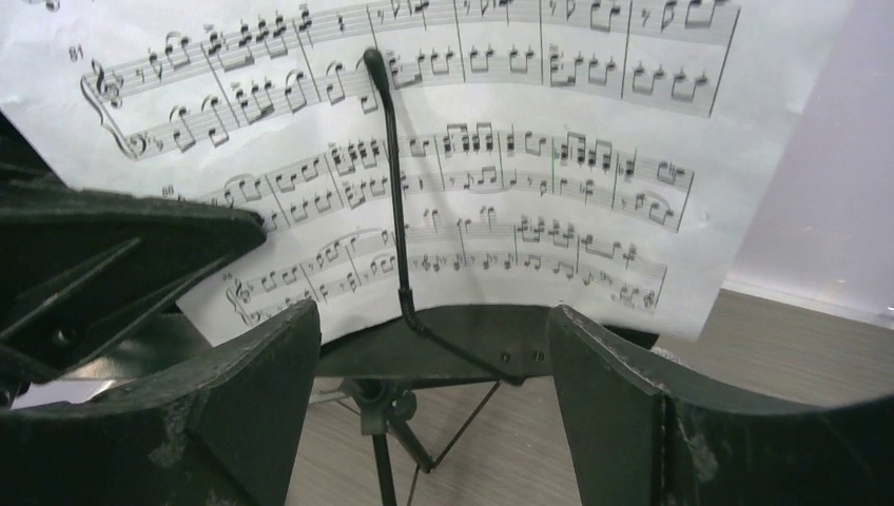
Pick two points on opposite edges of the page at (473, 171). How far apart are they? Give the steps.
Real size: about 18.9 cm
Edge pixels: (57, 171), (772, 171)
Size in pixels = 772 - 57 = 715 px
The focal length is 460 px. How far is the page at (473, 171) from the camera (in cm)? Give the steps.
Distance = focal length * real size / size in pixels = 460 * 18.9 / 715 = 12.2 cm
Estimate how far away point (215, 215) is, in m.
0.15
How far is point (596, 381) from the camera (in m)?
0.10
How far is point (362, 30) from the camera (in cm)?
13.0
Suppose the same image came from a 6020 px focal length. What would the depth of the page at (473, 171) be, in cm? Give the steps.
Distance = focal length * real size / size in pixels = 6020 * 18.9 / 715 = 159.1 cm
